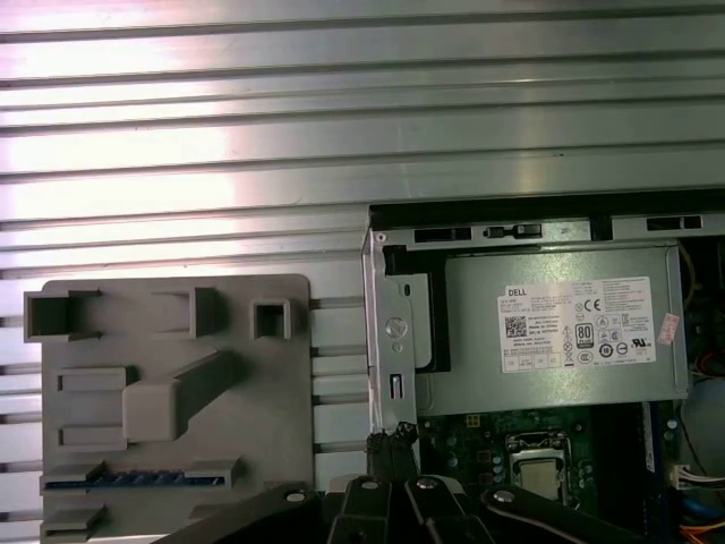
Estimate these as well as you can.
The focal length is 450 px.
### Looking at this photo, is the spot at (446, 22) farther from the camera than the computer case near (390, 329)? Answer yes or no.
yes

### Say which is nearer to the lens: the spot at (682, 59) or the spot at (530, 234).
the spot at (530, 234)

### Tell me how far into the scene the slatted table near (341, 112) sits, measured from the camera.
0.380 m

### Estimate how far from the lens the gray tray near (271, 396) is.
0.366 m

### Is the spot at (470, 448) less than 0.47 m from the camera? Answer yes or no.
yes

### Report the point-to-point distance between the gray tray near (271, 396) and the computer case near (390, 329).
0.198 m

